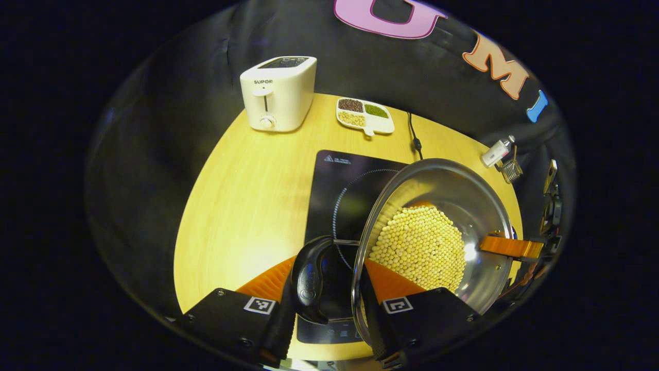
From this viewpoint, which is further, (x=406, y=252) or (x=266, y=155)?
(x=266, y=155)

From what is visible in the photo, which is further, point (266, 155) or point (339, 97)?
point (339, 97)

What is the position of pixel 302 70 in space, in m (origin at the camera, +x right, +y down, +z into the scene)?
(-0.053, -0.261, 0.240)

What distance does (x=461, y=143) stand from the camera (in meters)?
0.46

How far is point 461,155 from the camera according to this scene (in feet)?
1.39

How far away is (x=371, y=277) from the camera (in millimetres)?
102

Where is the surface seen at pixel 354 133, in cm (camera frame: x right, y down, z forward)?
(6.0, -15.6, 38.6)

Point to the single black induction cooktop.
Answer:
(337,181)

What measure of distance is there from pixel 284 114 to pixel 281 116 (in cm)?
1.0

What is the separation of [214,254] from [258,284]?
0.20 meters

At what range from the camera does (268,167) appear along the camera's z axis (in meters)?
0.31

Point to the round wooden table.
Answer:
[247, 195]

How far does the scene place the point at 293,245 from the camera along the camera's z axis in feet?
0.79

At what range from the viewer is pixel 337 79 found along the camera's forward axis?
40.7cm

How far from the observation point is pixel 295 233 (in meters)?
0.25

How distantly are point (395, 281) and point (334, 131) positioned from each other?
0.37 m

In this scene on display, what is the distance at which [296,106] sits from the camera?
295 mm

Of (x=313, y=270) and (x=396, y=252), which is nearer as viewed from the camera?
(x=313, y=270)

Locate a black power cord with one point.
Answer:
[415, 139]

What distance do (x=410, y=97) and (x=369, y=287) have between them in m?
0.57
